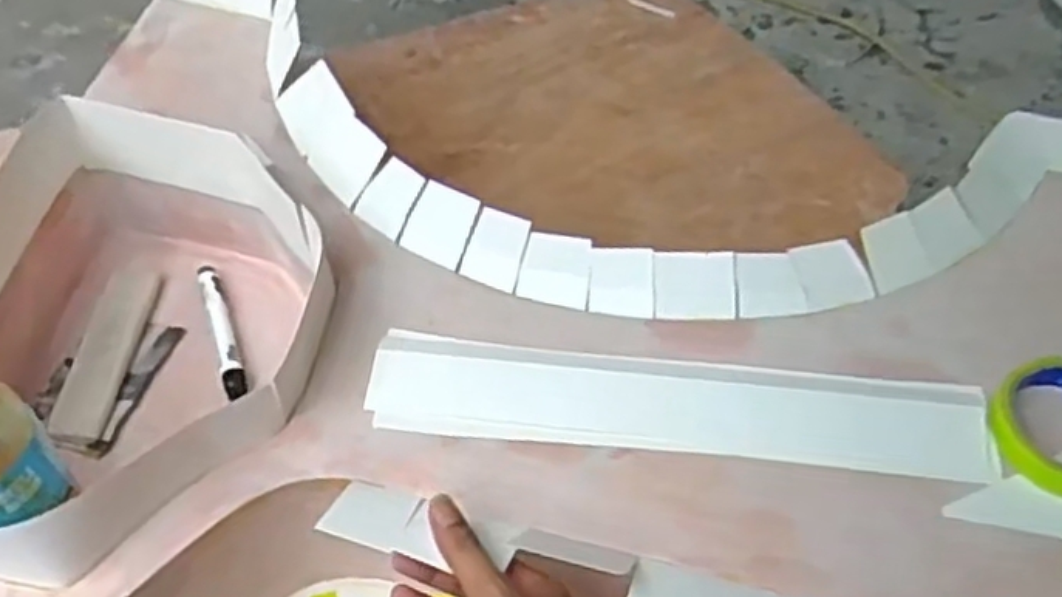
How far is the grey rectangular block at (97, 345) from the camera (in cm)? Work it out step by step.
Opposite edges: (143, 263), (67, 446)
True size across the view ≈ 14.2 cm
Size in the image = √((143 - 67)² + (446 - 263)²) = 198 px
Focal length ≈ 970 px
Depth = focal length · true size / size in the image = 970 · 14.2 / 198 = 69.6 cm
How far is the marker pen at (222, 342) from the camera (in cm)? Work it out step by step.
Opposite edges: (208, 265), (238, 399)
True size across the view ≈ 10.0 cm
Size in the image = √((238 - 208)² + (399 - 265)²) = 137 px
Depth = focal length · true size / size in the image = 970 · 10.0 / 137 = 70.8 cm
